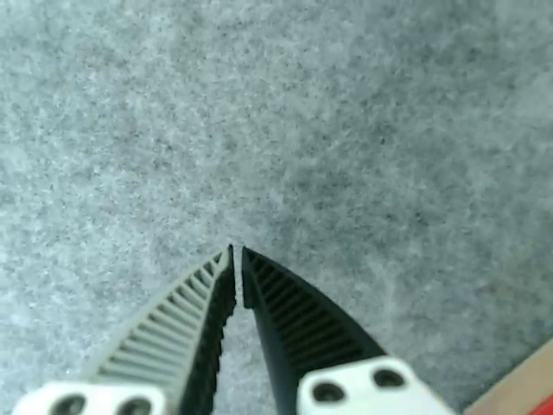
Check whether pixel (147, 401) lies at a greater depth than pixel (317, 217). No
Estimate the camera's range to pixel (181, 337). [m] ~0.088 m
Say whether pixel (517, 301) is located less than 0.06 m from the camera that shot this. No
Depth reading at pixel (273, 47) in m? ~0.137 m
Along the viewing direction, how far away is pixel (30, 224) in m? ~0.151 m
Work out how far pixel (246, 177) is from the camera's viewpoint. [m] ~0.144 m
